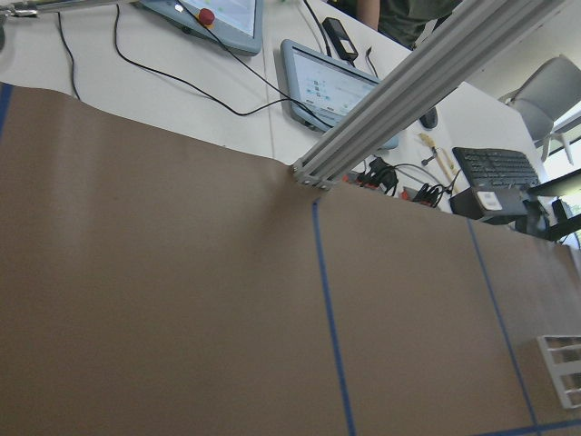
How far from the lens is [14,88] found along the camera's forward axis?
0.455 m

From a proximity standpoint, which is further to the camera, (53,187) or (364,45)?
(364,45)

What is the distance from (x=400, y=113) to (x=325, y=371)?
330 mm

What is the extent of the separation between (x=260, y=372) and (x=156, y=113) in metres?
0.440

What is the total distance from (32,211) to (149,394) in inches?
8.34

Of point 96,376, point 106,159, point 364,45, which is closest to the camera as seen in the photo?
point 96,376

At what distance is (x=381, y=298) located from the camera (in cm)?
63.1

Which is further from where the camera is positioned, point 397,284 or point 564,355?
point 564,355

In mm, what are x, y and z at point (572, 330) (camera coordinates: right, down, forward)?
(607, 237, 906)

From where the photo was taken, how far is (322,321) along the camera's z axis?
1.809ft

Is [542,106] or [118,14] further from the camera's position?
[542,106]

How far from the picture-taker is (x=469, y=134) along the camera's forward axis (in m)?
1.311

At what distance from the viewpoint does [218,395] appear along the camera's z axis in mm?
436

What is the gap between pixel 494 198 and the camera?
3.485 ft

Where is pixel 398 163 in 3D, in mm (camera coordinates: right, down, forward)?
(257, -135, 1012)

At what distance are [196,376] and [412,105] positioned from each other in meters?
0.390

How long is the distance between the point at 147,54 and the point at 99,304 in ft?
1.593

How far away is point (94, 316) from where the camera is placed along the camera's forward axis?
0.404m

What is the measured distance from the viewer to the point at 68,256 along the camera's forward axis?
41.4 centimetres

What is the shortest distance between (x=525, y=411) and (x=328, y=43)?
2.983ft

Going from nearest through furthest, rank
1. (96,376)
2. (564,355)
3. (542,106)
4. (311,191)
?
(96,376) → (311,191) → (564,355) → (542,106)

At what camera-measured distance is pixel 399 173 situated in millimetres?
996

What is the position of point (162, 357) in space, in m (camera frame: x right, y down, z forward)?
(-0.128, 0.137, 0.423)
